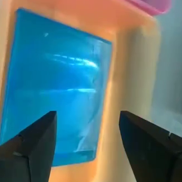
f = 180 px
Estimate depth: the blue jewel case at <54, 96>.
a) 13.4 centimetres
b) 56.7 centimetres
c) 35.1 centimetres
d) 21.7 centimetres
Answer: d
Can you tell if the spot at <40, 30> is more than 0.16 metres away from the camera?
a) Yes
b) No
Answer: a
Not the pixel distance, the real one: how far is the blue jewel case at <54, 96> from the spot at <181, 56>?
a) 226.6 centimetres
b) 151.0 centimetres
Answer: a
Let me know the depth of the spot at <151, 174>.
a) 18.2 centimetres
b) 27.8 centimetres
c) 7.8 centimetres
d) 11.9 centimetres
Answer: c
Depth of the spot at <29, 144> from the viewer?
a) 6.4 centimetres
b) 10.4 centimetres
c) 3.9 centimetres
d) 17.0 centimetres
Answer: a
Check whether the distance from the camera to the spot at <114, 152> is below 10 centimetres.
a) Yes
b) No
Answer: b
